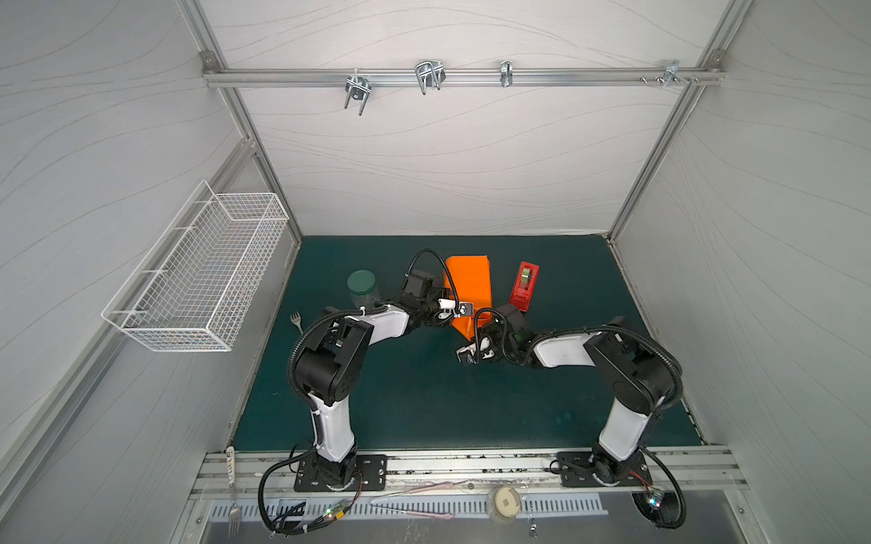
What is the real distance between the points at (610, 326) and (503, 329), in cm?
26.9
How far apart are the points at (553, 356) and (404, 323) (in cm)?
31.2
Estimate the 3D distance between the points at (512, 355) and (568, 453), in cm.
26.7
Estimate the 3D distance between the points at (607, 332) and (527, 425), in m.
0.39
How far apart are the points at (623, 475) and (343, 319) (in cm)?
62.4
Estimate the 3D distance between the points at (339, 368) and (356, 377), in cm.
4.6
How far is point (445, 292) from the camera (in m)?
0.90
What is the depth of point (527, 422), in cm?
82.4
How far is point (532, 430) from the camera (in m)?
0.82
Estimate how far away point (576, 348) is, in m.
0.59
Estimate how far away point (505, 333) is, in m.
0.77
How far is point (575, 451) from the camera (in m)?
0.78
